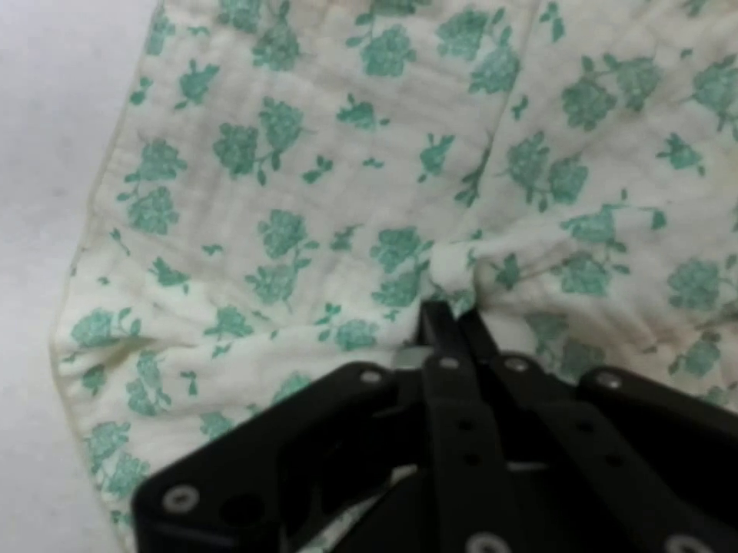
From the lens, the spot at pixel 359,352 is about 161mm away.
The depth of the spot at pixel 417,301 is 162mm.
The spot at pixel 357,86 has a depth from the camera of 157mm.
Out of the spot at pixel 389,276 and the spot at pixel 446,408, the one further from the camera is the spot at pixel 389,276.
